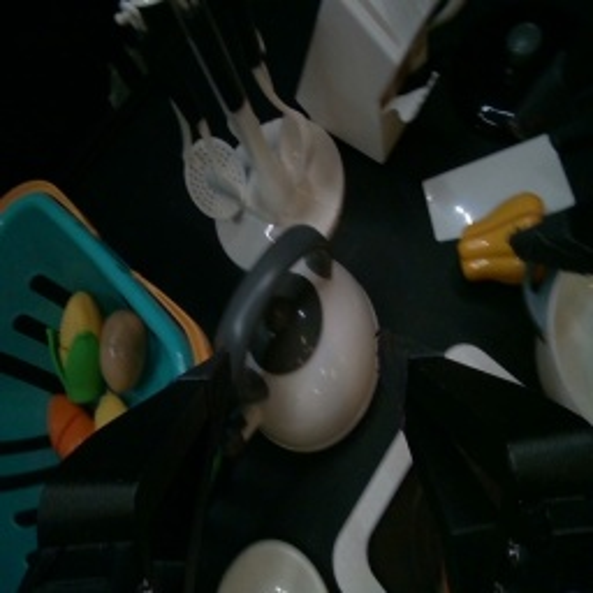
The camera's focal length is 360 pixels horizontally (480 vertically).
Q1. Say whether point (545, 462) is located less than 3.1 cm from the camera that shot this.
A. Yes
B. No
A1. B

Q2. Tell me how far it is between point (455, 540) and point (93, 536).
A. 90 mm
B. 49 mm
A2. A

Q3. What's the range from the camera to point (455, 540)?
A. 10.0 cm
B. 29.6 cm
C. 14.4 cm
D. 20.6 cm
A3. A

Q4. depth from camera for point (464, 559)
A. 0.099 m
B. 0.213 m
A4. A

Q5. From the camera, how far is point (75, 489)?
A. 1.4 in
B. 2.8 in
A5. B

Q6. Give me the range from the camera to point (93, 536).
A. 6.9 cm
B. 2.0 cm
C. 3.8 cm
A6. A

